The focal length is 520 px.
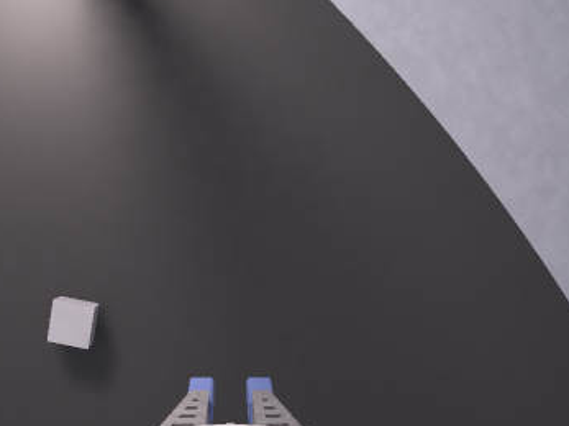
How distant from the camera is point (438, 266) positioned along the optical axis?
0.469 m

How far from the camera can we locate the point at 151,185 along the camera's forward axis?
412 millimetres

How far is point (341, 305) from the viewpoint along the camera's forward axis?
44.3cm

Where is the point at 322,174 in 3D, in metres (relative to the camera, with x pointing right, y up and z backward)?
(0.032, 0.033, -0.448)

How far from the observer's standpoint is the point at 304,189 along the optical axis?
0.443 metres

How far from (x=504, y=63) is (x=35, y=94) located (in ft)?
4.256

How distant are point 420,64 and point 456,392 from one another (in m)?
0.991

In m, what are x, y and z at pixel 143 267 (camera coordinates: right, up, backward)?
(-0.112, -0.044, -0.405)

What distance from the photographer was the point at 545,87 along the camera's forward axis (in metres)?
1.375

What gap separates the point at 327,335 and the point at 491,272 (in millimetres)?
178

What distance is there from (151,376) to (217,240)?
124 mm

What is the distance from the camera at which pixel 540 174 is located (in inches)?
52.79

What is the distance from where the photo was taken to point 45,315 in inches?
15.05

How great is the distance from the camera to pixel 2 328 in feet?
1.221
